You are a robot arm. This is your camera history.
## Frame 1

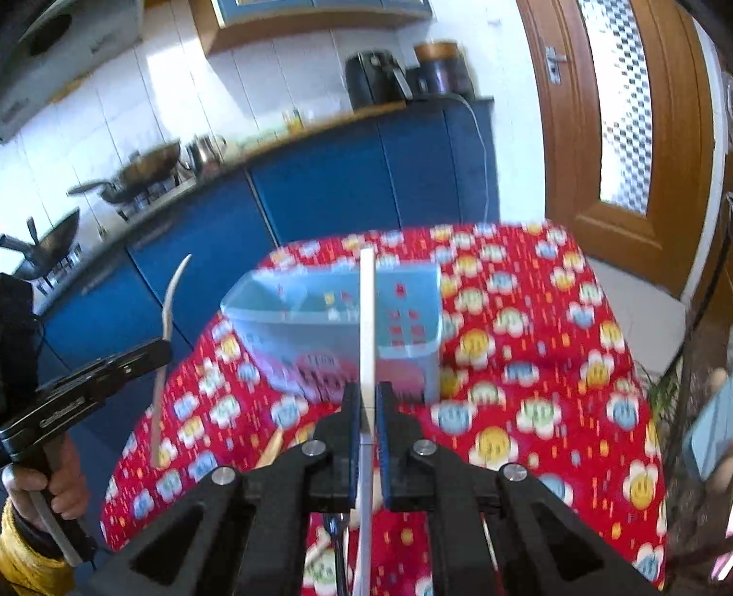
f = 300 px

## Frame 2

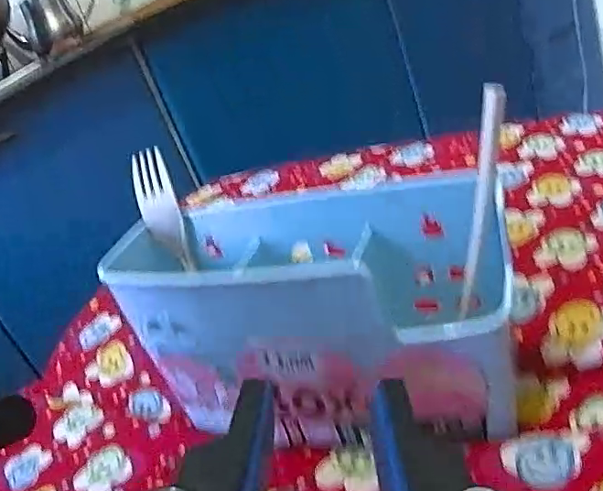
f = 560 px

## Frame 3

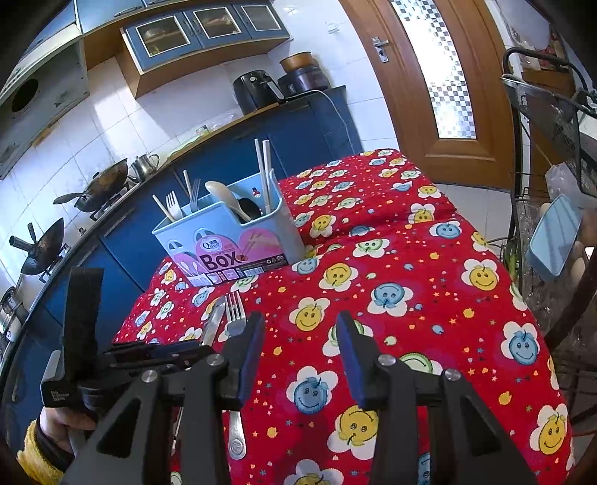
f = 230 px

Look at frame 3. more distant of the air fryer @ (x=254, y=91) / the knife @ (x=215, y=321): the air fryer
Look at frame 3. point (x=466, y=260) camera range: 17.1 cm
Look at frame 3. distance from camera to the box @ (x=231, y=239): 26.6 cm
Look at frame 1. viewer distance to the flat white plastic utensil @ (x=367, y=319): 12.6 cm
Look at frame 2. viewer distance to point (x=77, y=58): 71.7 cm
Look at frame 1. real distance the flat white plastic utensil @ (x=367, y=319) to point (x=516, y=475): 8.5 cm
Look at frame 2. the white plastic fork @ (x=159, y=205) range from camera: 30.2 cm
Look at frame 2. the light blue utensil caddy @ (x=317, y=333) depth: 22.8 cm
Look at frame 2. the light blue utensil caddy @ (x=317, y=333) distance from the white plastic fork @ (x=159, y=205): 12.6 cm
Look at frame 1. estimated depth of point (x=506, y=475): 6.3 cm
